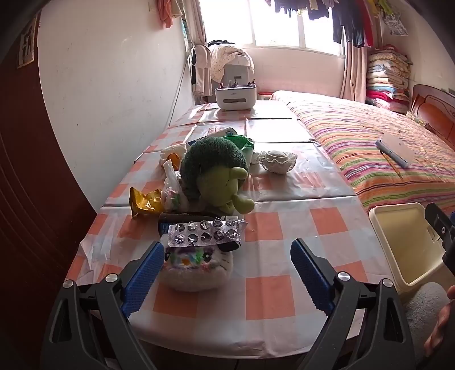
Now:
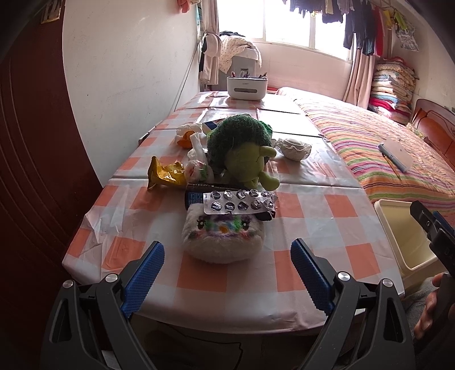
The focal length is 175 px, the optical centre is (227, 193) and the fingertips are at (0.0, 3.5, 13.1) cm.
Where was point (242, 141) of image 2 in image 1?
[209, 166]
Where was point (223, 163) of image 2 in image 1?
[197, 189]
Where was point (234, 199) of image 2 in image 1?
[198, 231]
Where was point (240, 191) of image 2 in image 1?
[204, 221]
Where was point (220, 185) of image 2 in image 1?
[192, 213]
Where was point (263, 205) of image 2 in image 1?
[226, 235]
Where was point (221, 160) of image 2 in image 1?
[194, 186]
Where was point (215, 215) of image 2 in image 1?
[178, 248]
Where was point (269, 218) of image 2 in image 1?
[235, 247]
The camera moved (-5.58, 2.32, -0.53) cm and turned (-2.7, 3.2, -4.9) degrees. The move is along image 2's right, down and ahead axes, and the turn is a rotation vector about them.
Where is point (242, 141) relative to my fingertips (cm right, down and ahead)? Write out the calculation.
Same point in image 1: (209, 166)
Lens distortion: small
With the camera's turn undone = (209, 166) rotated by (2.7, -3.2, 4.9) degrees = (202, 155)
Disparity in x = 202 - 242 = -40 px
Pixels from centre = 202 - 227 = -25 px
Depth = (focal length · move right - pixels from centre · move ahead) / disparity = (175 · (-5.58) - (-25) · (-0.53)) / (-40) = (-976.5 - 13.25) / (-40) = -989.75 / (-40) = 24.7 cm
Right of the camera ≈ 2.2 cm
Down from the camera ≈ -7.7 cm
From the fingertips = (right, down, depth) - fingertips = (2.2, -7.7, 24.7) - (0.0, 3.5, 13.1) = (2.2, -11.2, 11.6) cm
Would the fingertips close on that exact spot? no
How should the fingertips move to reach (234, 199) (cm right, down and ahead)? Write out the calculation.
Same point in image 1: (198, 231)
Lens distortion: small
With the camera's turn undone = (198, 231) rotated by (2.7, -3.2, 4.9) degrees = (185, 220)
Disparity in x = 185 - 234 = -49 px
Pixels from centre = 185 - 227 = -42 px
Depth = (focal length · move right - pixels from centre · move ahead) / disparity = (175 · (-5.58) - (-42) · (-0.53)) / (-49) = (-976.5 - 22.26) / (-49) = -998.76 / (-49) = 20.4 cm
Right of the camera = (x - centre x) · depth / focal length = (234 - 227) · 20.4 / 175 = 0.8 cm
Down from the camera = (y - centre y) · depth / focal length = (199 - 193) · 20.4 / 175 = 0.7 cm
From the fingertips = (right, down, depth) - fingertips = (0.8, 0.7, 20.4) - (0.0, 3.5, 13.1) = (0.8, -2.8, 7.3) cm
Would the fingertips close on that exact spot? no
